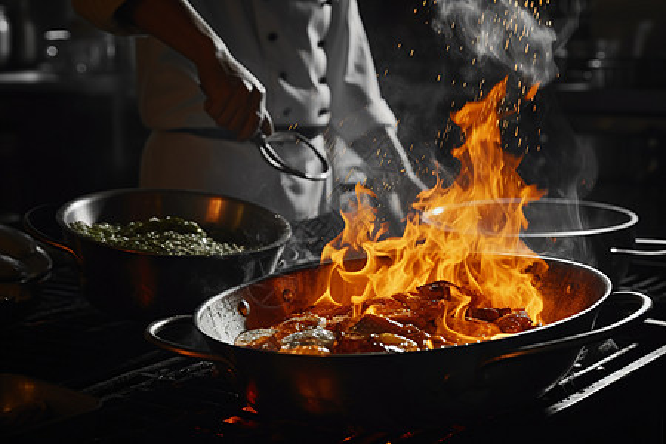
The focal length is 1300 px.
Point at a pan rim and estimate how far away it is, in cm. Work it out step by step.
Location: (567, 202)
Endpoints: (426, 215), (637, 221)
Size in pixels = sqrt((637 - 426)^2 + (221 - 215)^2) = 211 px
Physical size: about 25.2 cm
Distance from the camera = focal length * physical size / size in pixels = 1300 * 25.2 / 211 = 155.3 cm
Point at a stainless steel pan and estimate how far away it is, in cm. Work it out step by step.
Location: (395, 375)
Endpoints: (156, 344), (648, 308)
Size in pixels = sqrt((648 - 156)^2 + (344 - 308)^2) = 493 px
Physical size: about 43.8 cm
Distance from the camera = focal length * physical size / size in pixels = 1300 * 43.8 / 493 = 115.5 cm
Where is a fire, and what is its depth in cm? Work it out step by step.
Location: (450, 234)
Endpoints: (355, 314), (533, 95)
Size in pixels = sqrt((533 - 355)^2 + (314 - 95)^2) = 282 px
Physical size: about 32.3 cm
Distance from the camera = focal length * physical size / size in pixels = 1300 * 32.3 / 282 = 148.9 cm
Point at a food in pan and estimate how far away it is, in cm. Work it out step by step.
Location: (387, 326)
Endpoints: (236, 341), (526, 314)
Size in pixels = sqrt((526 - 236)^2 + (341 - 314)^2) = 291 px
Physical size: about 28.7 cm
Distance from the camera = focal length * physical size / size in pixels = 1300 * 28.7 / 291 = 128.2 cm
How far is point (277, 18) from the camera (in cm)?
201.2
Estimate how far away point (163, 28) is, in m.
1.65
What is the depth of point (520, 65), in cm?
205.4
